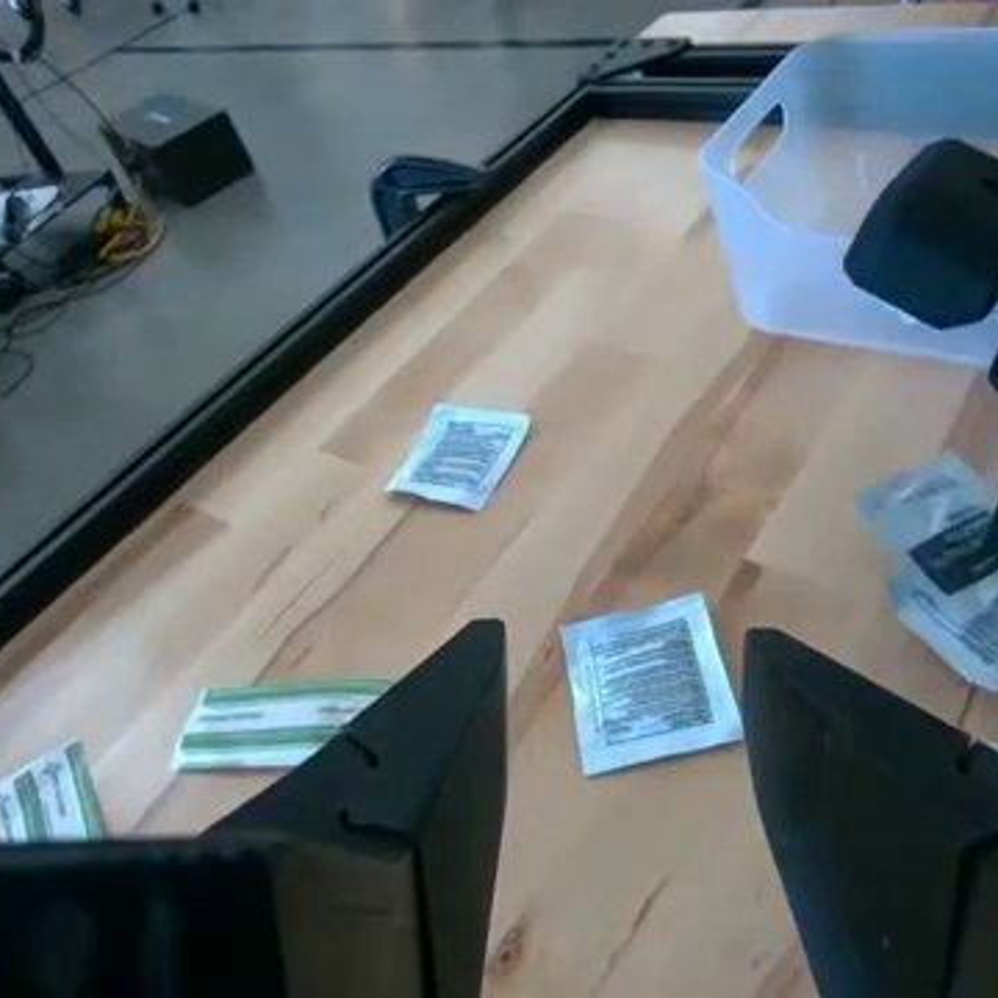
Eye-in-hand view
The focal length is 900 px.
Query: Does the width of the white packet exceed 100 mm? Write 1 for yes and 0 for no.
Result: 0
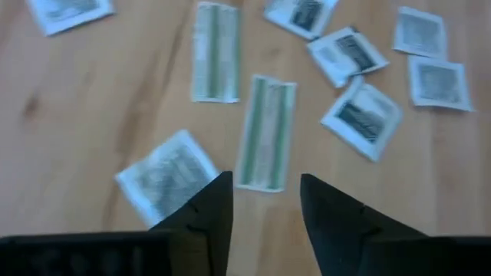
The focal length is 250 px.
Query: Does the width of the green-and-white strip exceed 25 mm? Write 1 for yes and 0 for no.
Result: 1
